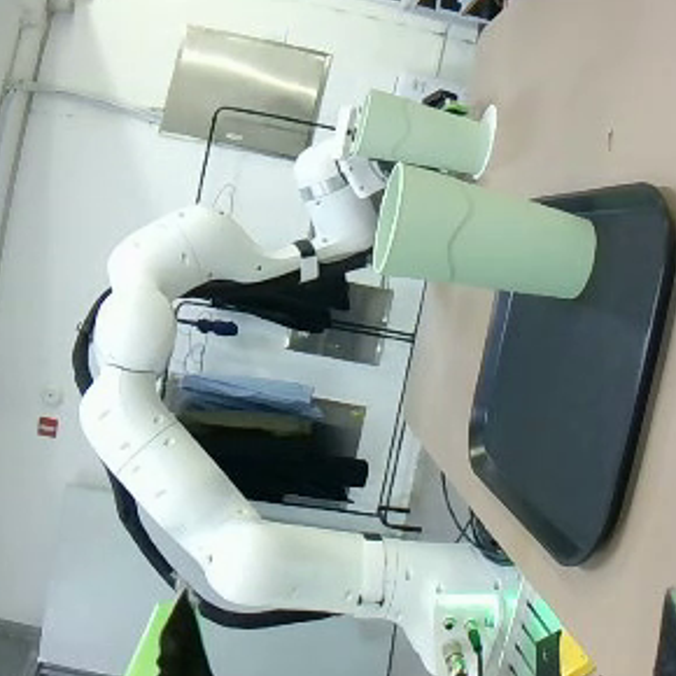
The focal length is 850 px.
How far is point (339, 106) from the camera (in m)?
4.278
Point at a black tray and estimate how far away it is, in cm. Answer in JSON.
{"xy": [567, 362], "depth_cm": 64.6}
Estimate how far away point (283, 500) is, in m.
4.303
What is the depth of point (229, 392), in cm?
420.5
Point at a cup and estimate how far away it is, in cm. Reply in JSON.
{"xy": [448, 229], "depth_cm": 59.6}
